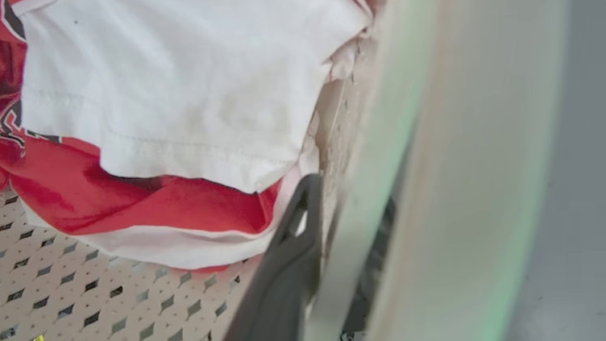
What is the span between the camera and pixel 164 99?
0.17m

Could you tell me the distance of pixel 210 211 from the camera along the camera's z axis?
7.25 inches

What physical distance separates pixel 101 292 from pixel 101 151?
0.07 meters

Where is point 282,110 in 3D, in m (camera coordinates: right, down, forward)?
(-0.009, -0.025, 0.166)

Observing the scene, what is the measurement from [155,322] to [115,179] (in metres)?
0.07

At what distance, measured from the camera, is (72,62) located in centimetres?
17.0

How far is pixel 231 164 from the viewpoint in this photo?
6.89 inches

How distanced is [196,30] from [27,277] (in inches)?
5.82

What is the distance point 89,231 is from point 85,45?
0.276 feet

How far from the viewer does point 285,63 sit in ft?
0.52

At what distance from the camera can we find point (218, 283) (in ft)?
0.67

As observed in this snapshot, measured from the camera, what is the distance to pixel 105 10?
0.518 ft

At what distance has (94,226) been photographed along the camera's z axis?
0.19 m

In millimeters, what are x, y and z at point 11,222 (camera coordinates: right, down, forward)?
(-151, 27, 216)

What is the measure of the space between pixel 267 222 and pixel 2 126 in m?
0.13

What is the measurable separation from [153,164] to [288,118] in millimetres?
63

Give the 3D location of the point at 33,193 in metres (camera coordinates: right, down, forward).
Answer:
(-0.126, 0.010, 0.194)

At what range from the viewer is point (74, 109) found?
0.577ft
